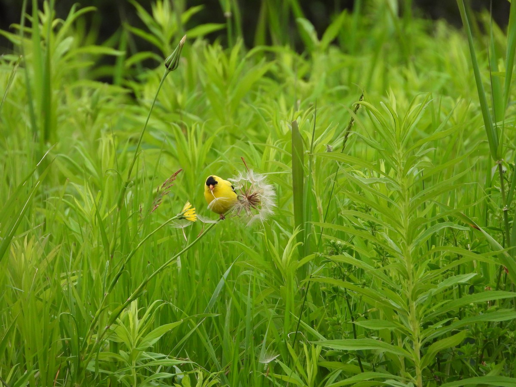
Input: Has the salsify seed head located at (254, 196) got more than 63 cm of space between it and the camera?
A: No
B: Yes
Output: B
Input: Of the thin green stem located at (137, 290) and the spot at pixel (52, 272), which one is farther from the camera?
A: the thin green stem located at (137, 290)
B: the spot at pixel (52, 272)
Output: B
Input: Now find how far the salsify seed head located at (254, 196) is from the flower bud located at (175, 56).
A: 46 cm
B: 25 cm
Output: B
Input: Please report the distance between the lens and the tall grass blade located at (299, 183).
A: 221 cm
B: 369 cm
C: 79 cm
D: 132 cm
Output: D
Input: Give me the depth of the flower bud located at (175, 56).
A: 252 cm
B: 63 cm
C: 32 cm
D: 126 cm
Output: D
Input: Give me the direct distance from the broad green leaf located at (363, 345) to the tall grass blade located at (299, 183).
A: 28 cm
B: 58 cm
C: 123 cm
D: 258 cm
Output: A
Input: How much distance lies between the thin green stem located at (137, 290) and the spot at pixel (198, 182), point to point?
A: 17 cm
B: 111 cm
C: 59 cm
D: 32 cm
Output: C
